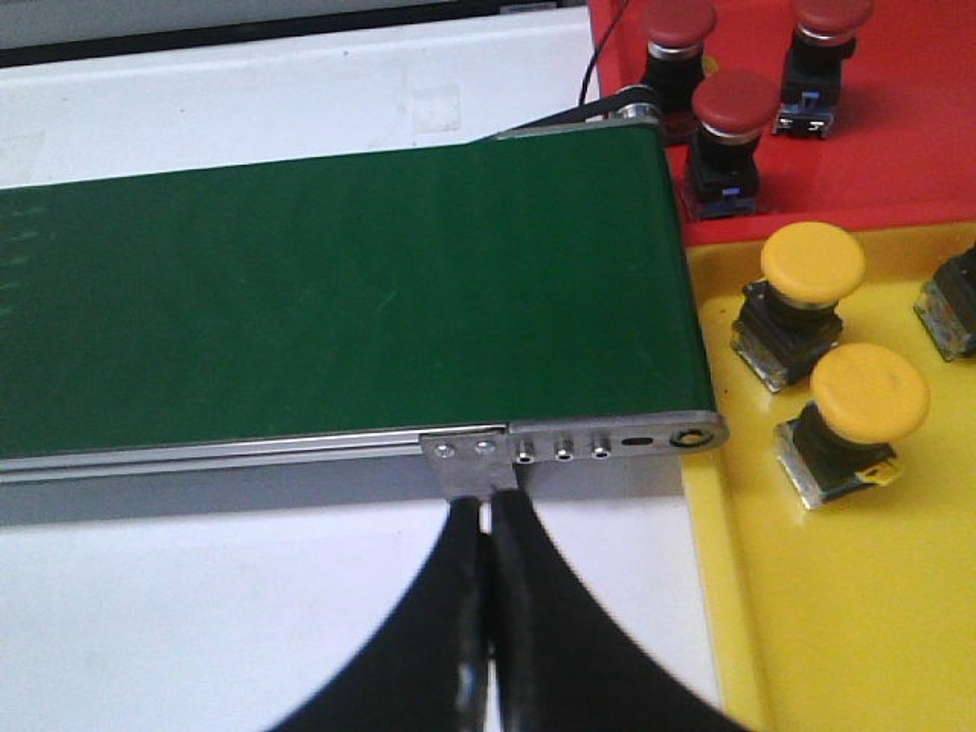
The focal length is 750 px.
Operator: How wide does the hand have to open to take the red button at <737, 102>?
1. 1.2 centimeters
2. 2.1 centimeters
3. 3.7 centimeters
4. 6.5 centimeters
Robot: 3
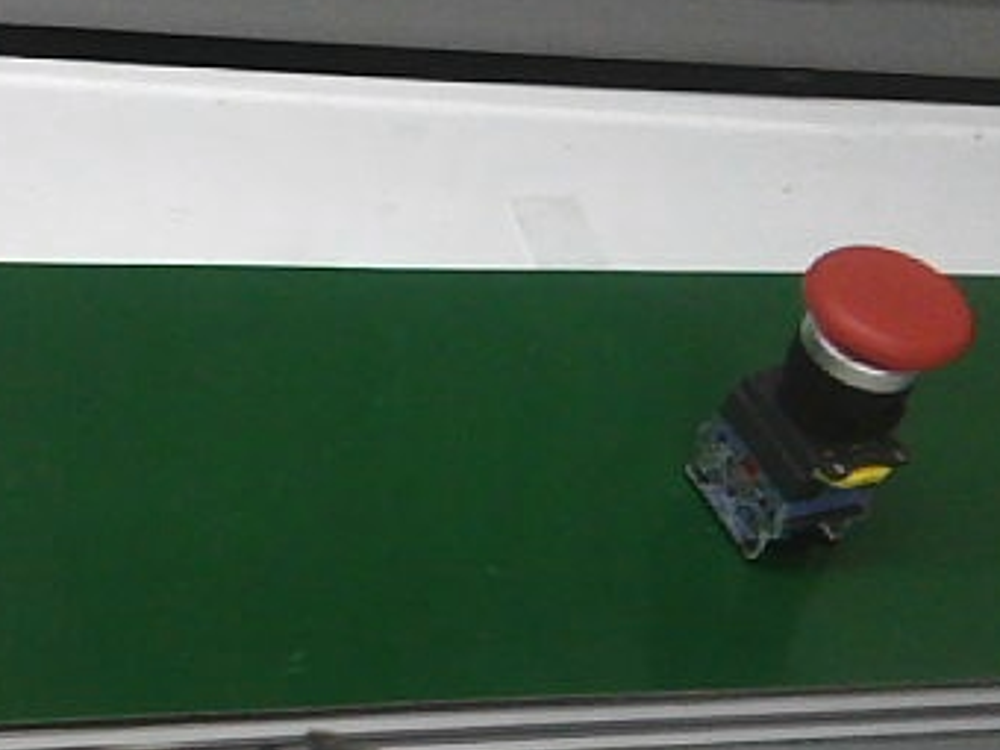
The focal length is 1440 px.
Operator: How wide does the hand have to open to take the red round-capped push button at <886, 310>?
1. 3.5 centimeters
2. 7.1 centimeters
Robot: 1
